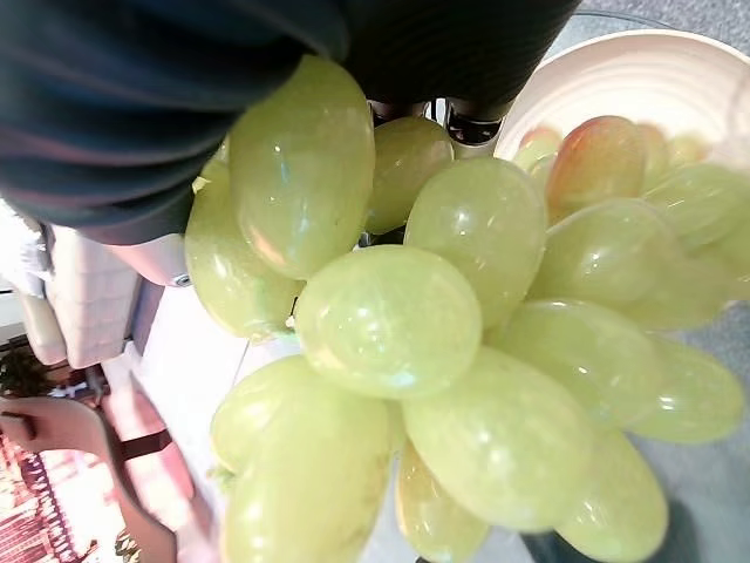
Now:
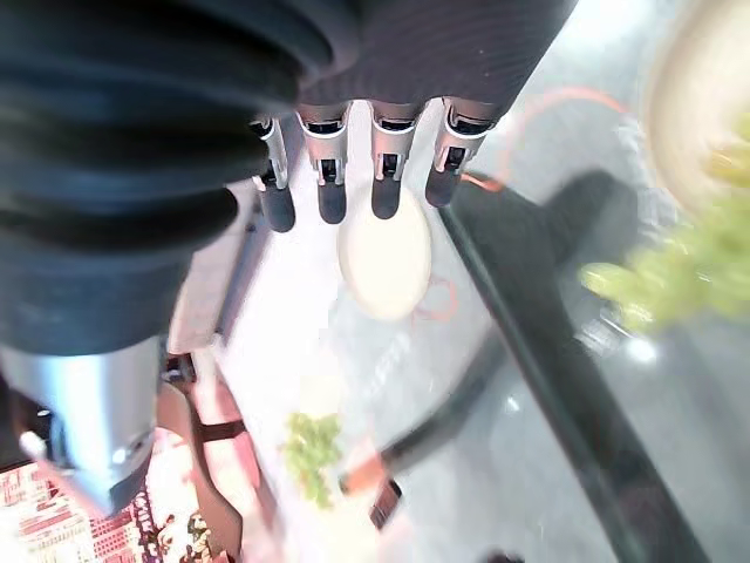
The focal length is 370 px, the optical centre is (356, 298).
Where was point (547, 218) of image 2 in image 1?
hidden
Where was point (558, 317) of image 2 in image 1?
hidden
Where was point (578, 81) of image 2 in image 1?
hidden
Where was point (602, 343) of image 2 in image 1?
hidden
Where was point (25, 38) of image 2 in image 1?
on the gripper
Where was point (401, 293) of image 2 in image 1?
hidden
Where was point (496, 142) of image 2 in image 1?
hidden
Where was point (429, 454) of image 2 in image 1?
hidden
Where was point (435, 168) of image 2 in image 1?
moved
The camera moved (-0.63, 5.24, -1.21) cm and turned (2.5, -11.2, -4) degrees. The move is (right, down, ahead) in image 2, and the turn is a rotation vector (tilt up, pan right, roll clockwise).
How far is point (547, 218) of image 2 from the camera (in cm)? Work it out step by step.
Match in image 1: hidden, so can't triangulate
Depth: about 36.2 cm
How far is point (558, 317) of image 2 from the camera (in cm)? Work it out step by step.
Match in image 1: hidden, so can't triangulate
Depth: about 37.0 cm
